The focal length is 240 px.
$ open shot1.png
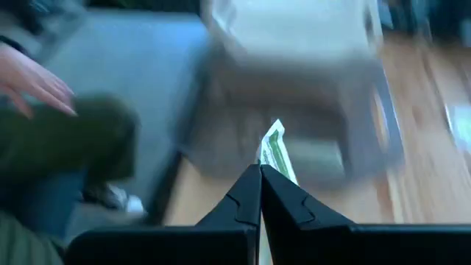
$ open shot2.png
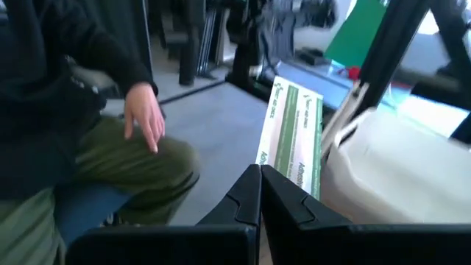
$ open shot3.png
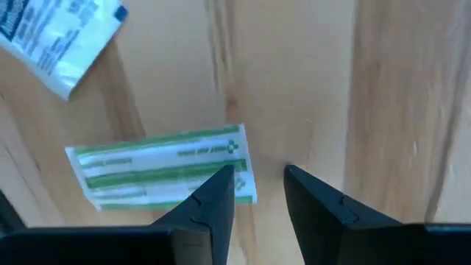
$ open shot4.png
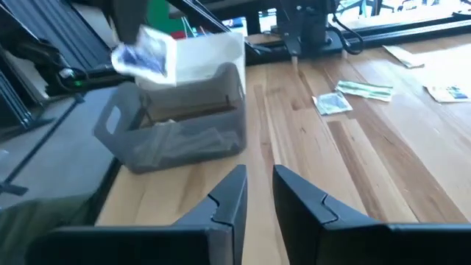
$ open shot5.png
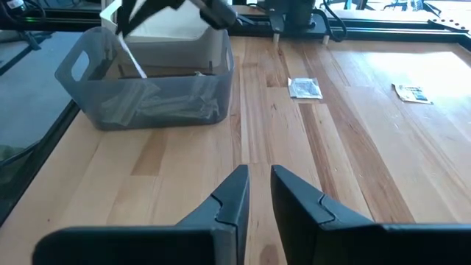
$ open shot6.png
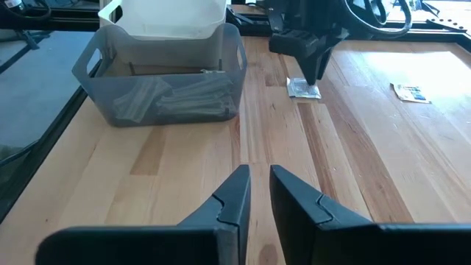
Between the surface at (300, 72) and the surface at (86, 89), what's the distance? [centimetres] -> ~32.3cm
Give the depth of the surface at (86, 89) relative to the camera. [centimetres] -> ~26.5cm
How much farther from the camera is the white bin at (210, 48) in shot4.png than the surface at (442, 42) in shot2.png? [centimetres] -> 24.5cm
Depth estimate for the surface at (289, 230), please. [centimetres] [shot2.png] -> ~6.4cm
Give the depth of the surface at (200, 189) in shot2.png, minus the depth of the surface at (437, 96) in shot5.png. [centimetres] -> 93.8cm
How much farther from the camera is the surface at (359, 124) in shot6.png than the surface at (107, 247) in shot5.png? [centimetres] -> 29.8cm
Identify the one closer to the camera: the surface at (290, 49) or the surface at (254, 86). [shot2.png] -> the surface at (254, 86)
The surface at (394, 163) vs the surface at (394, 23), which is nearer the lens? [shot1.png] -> the surface at (394, 163)
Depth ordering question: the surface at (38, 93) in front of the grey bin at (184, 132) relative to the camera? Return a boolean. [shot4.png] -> false
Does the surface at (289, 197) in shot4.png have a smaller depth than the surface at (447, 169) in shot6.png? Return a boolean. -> true
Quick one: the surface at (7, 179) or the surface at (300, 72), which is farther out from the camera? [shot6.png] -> the surface at (300, 72)
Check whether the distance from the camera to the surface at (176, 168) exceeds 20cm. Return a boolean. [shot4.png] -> true
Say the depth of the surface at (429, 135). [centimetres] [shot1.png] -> ~29.5cm
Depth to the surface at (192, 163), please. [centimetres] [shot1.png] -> ~28.4cm
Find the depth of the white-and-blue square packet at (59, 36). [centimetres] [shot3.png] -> ~9.5cm
